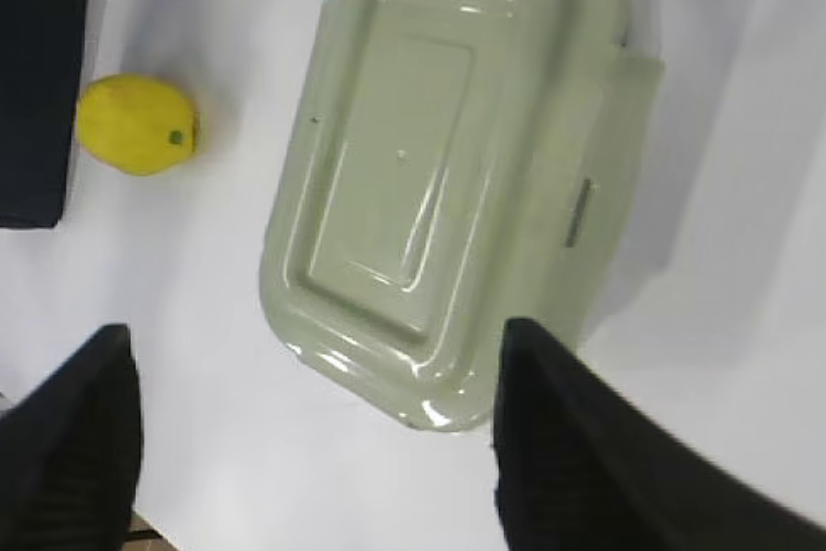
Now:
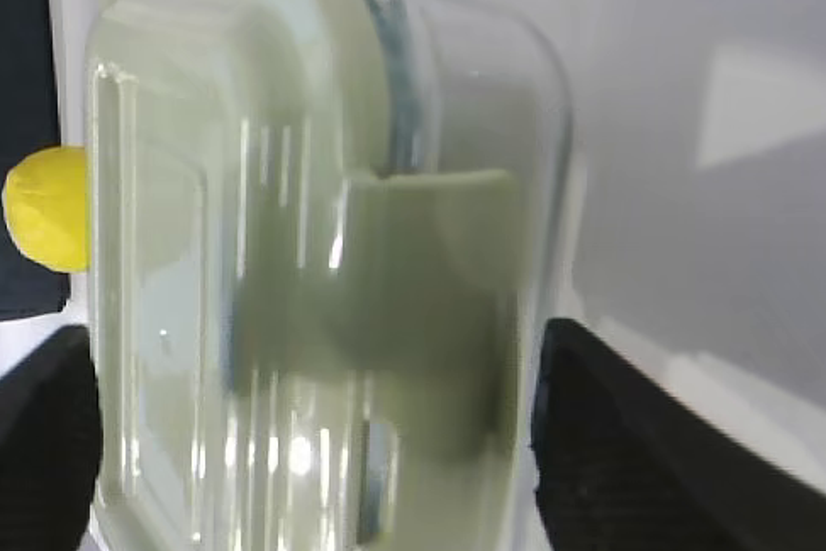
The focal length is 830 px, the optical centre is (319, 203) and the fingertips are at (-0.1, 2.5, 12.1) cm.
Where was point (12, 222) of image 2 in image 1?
[88, 125]
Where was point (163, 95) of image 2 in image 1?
[437, 7]
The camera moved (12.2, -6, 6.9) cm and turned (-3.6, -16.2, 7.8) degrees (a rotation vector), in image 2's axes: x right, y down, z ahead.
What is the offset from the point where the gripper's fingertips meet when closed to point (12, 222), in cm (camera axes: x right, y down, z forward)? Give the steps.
Same point in image 1: (88, 125)
Lens distortion: small
Without the rotation = (88, 125) rotated by (3.6, 16.2, -7.8) degrees = (315, 91)
Parallax in x = 315 - 12 = 303 px
Pixels from centre = 315 - 319 = -4 px
Depth = (focal length * move right - pixels from centre * move ahead) / parallax = (830 * 12.2 - (-4) * 6.9) / 303 = (10126 - (-27.6)) / 303 = 10153.6 / 303 = 33.5 cm
Right of the camera = (x - centre x) * depth / focal length = (12 - 319) * 33.5 / 830 = -12.4 cm
Down from the camera = (y - centre y) * depth / focal length = (222 - 203) * 33.5 / 830 = 0.8 cm
Offset = (right, down, depth) - fingertips = (-12.4, 0.8, 33.5) - (-0.1, 2.5, 12.1) = (-12.3, -1.7, 21.4) cm
Between the fingers? no
